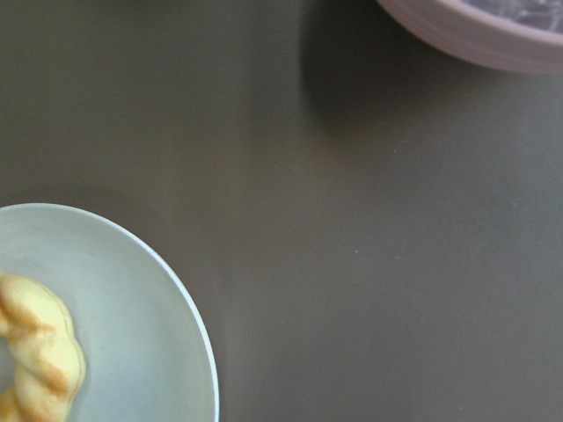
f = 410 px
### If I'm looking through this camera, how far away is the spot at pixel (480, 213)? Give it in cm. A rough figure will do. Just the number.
21

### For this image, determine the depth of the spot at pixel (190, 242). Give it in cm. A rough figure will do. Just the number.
23

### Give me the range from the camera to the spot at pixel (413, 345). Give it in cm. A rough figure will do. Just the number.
21

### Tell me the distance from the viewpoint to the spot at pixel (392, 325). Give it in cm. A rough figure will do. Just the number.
21

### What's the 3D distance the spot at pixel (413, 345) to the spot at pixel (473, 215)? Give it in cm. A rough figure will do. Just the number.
7

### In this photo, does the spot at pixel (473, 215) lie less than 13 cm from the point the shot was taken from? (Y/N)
N.

